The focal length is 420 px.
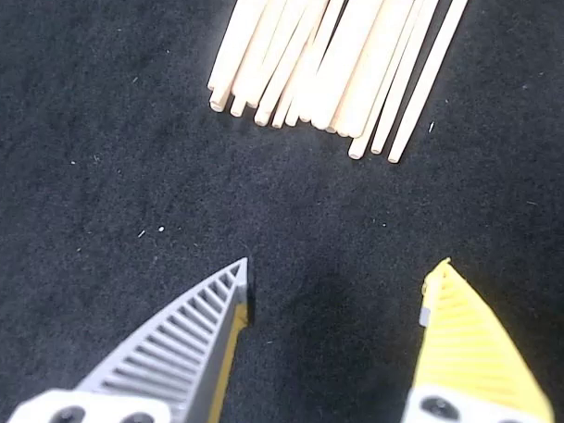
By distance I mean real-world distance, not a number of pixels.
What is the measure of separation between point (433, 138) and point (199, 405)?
0.415ft

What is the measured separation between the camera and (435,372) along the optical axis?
0.317ft

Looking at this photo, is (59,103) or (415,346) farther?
(59,103)

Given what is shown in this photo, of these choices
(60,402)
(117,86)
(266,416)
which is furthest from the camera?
(117,86)

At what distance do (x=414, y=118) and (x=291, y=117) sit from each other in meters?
0.047

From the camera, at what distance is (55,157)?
176 mm

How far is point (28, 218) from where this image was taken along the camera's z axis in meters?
0.169

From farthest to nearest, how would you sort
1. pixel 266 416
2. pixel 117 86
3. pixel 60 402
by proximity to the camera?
1. pixel 117 86
2. pixel 266 416
3. pixel 60 402

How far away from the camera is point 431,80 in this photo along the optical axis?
166mm

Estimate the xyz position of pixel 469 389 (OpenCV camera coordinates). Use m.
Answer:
(0.039, 0.037, 0.090)

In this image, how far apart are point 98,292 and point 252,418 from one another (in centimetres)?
7.2

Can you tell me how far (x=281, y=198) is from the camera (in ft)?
0.527

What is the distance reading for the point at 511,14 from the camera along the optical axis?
0.173 meters

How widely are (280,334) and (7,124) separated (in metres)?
0.149

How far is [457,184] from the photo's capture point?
15.6 cm

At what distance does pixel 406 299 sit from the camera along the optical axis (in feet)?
0.482

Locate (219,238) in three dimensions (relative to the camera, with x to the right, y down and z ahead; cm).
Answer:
(-2.4, 1.0, 15.9)

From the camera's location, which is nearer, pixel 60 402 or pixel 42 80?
pixel 60 402

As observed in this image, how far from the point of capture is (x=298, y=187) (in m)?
0.161

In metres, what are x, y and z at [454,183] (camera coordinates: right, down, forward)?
(0.063, -0.010, 0.156)

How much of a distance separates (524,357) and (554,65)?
11.1 cm

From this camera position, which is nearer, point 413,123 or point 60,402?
point 60,402

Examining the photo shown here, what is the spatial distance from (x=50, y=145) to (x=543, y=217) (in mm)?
194
